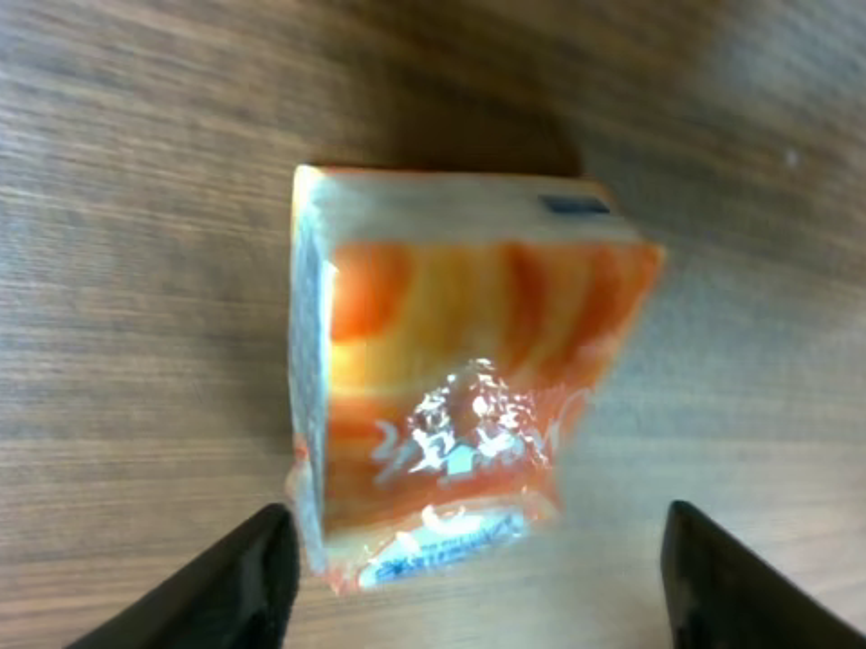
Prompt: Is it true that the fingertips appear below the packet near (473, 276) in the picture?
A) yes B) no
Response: A

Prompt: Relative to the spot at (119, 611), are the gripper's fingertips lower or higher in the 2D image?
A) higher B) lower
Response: A

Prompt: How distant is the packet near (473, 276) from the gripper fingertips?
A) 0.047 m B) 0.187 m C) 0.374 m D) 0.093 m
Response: A

